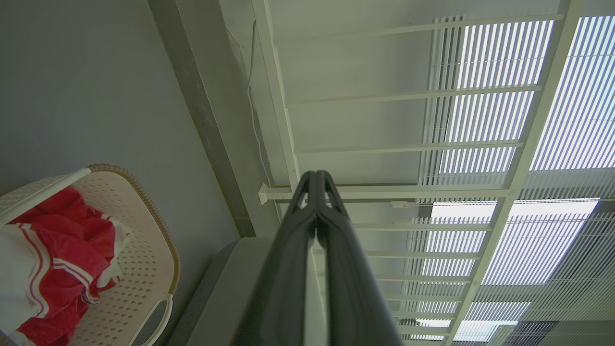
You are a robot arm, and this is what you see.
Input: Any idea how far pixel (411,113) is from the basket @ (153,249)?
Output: 95.4 cm
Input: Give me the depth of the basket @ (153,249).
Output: 43.1 cm
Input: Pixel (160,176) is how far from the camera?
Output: 56.8 cm
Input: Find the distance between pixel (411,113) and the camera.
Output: 94.4 cm
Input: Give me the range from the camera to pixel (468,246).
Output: 105.8 cm
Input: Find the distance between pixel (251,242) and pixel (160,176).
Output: 32.0 cm
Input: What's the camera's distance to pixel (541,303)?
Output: 128.7 cm
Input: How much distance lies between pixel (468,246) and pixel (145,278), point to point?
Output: 124.2 cm
